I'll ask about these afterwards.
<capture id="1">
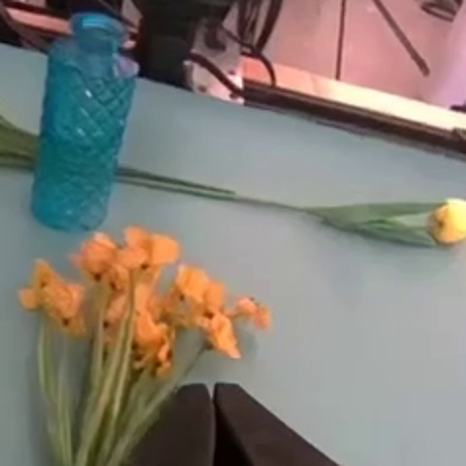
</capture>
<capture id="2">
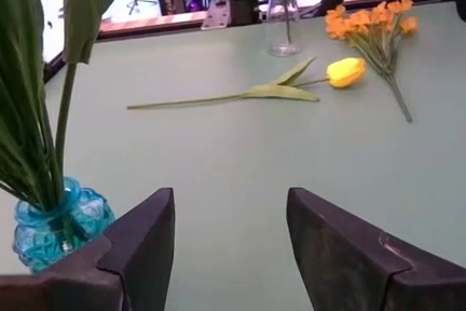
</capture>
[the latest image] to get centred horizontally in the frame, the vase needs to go right.
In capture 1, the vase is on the left.
